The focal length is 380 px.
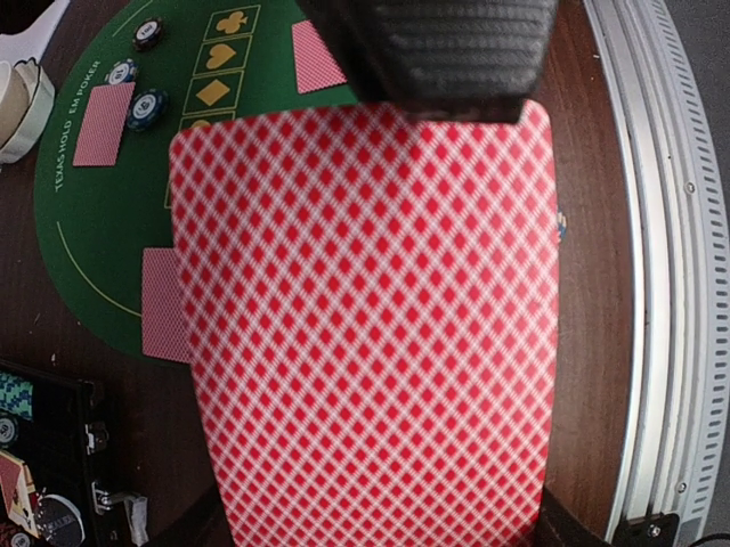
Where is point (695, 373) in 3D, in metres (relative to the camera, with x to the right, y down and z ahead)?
(0.282, 0.078, 0.250)

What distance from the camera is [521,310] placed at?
0.059m

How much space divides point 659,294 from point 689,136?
0.172m

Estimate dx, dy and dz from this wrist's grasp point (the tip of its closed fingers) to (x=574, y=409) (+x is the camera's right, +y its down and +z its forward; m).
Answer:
(0.153, 0.043, 0.165)

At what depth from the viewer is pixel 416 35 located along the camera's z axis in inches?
1.21

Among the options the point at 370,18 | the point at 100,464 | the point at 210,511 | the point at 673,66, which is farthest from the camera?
the point at 673,66

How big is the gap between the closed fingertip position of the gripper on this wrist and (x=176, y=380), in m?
0.245

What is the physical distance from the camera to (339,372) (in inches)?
2.43

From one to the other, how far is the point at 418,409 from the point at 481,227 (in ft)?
0.104

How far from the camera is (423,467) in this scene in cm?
6.4

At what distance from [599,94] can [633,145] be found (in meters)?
0.058

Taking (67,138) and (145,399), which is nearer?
(145,399)

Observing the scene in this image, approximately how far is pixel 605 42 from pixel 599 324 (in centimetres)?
28.7

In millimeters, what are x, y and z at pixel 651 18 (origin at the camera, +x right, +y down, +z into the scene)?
(322, -309, 290)

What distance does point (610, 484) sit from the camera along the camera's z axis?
249 mm

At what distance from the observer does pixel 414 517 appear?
6.5 cm

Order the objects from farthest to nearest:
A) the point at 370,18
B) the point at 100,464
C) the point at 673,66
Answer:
the point at 673,66
the point at 100,464
the point at 370,18

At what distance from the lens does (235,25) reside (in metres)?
0.308

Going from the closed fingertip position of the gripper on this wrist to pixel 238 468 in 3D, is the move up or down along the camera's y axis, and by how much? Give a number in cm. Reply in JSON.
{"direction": "up", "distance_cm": 1.8}

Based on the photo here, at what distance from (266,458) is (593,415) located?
281 millimetres

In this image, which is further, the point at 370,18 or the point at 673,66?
the point at 673,66

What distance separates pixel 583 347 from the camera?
0.263 metres

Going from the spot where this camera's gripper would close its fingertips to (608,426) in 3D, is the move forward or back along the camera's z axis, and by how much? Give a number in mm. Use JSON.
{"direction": "forward", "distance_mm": 162}

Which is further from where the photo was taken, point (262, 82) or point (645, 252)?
point (262, 82)

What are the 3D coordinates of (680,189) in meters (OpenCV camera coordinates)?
(0.281, -0.088, 0.268)

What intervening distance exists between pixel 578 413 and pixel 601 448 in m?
0.041

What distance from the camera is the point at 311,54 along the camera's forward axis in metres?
0.297
